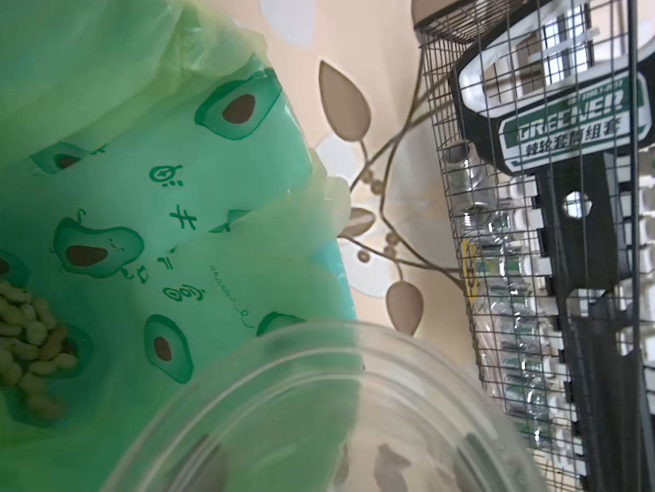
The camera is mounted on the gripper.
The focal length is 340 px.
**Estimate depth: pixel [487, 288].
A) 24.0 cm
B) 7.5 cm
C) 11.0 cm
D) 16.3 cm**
A

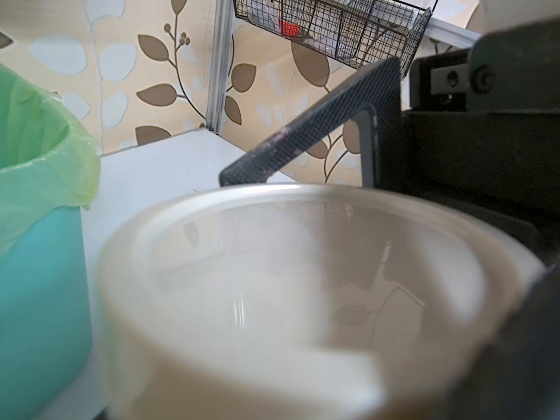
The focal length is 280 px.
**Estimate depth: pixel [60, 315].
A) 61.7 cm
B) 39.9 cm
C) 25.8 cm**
C

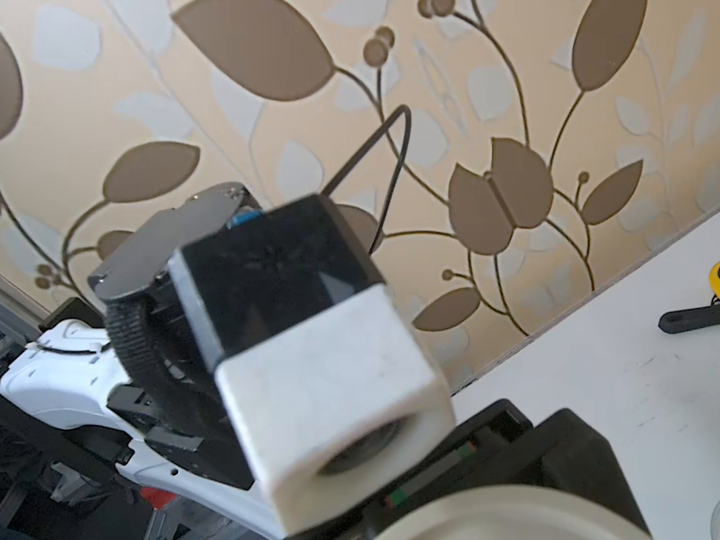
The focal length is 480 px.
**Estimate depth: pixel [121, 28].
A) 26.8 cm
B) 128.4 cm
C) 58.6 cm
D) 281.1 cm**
C

